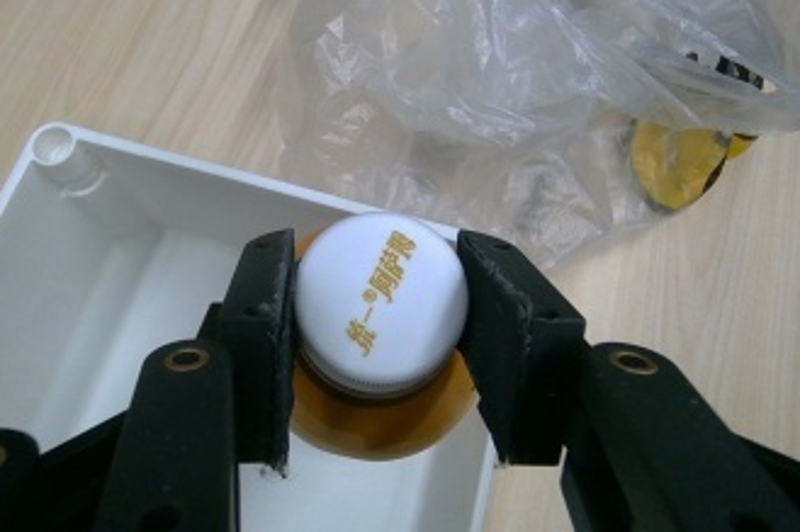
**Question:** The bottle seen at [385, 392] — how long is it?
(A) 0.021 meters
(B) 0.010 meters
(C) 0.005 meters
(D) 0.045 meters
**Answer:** D

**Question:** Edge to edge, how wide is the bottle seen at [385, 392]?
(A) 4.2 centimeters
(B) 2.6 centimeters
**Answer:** B

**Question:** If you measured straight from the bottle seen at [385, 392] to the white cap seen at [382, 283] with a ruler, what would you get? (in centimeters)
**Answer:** 1.9 centimeters

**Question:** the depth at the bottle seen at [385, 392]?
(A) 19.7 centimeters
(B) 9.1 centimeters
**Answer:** B

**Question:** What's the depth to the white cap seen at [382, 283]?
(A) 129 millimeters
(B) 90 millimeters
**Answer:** B

